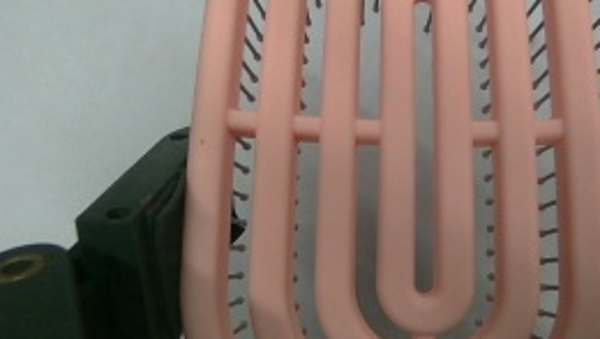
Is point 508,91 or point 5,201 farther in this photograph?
point 5,201

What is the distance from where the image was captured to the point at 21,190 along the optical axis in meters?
0.154

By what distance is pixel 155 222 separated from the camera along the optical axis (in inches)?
2.54

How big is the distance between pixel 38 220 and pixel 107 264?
0.100 m

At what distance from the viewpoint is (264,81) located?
0.072 meters

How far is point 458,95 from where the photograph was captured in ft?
0.233

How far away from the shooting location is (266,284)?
0.069m

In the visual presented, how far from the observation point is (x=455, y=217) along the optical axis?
0.067 m

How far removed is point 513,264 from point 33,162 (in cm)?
14.0

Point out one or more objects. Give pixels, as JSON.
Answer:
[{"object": "pink vented hairbrush", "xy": [425, 139]}]

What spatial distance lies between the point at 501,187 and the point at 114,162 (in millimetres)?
119

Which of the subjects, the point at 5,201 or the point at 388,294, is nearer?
the point at 388,294

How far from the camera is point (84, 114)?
0.526 ft

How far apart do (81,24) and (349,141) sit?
0.134m

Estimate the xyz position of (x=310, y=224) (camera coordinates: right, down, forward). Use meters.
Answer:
(0.003, 0.015, 0.142)

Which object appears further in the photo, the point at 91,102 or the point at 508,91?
the point at 91,102

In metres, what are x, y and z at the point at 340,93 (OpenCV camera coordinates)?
(0.006, -0.011, 0.072)

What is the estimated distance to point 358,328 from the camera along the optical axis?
0.066 meters
